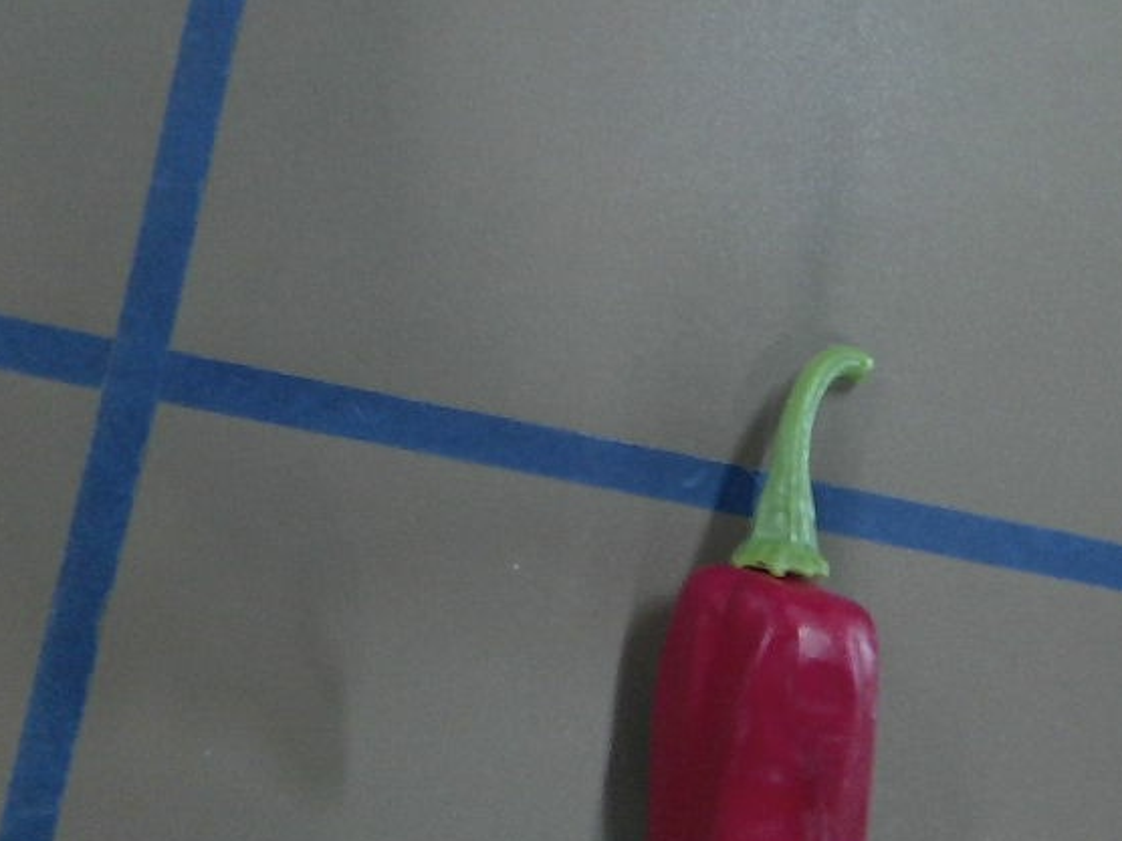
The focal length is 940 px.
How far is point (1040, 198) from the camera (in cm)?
20.3
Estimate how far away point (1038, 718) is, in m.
0.198
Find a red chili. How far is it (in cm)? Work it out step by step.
Position in the image: (769, 662)
Opposite edges: (672, 619), (875, 629)
Apparent size = sqrt((875 - 672)^2 + (629 - 619)^2) = 203 px
True size ≈ 3.5 cm
Depth = focal length * true size / apparent size = 940 * 3.5 / 203 = 16.2 cm
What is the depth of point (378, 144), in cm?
18.5
